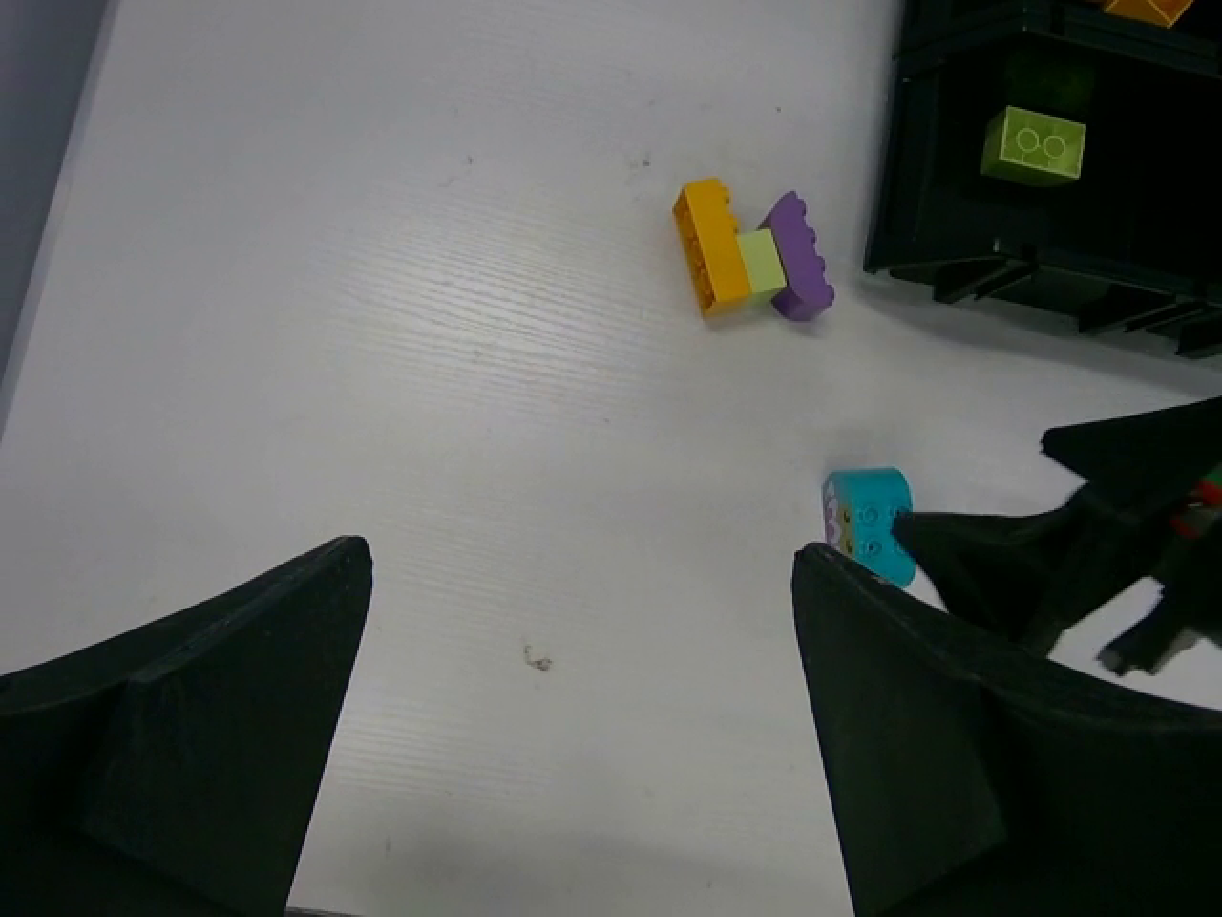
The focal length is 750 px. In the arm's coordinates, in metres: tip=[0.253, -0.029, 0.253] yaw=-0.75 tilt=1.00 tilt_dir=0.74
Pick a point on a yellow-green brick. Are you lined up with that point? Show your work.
Yellow-green brick: at (757, 247)
Going straight down, the gripper lands at: (534, 554)
Offset right in the image ≈ 0.107 m
Offset up in the image ≈ 0.156 m
Image right, in the arm's axes = (cos(yaw), sin(yaw)) = (cos(-0.75), sin(-0.75)) = (0.732, -0.682)
Image up, in the arm's axes = (-sin(yaw), cos(yaw)) = (0.682, 0.732)
Move = offset right * image right + offset up * image up = 0.107 * (0.732, -0.682) + 0.156 * (0.682, 0.732) = (0.185, 0.041) m
Goal = tip + move = (0.253, -0.029) + (0.185, 0.041) = (0.438, 0.012) m
Length of the move = sqrt(0.185^2 + 0.041^2) = 0.189 m
Lined up (within 0.02 m)? 0.189 >= 0.02, so no
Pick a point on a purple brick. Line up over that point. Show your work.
Purple brick: at (808, 295)
Going straight down, the gripper lands at: (534, 554)
Offset right in the image ≈ 0.135 m
Offset up in the image ≈ 0.132 m
Image right, in the arm's axes = (cos(yaw), sin(yaw)) = (cos(-0.75), sin(-0.75)) = (0.732, -0.682)
Image up, in the arm's axes = (-sin(yaw), cos(yaw)) = (0.682, 0.732)
Move = offset right * image right + offset up * image up = 0.135 * (0.732, -0.682) + 0.132 * (0.682, 0.732) = (0.189, 0.005) m
Goal = tip + move = (0.253, -0.029) + (0.189, 0.005) = (0.442, -0.024) m
Length of the move = sqrt(0.189^2 + 0.005^2) = 0.189 m
Lined up to begin with (within 0.02 m)? 0.189 >= 0.02, so no
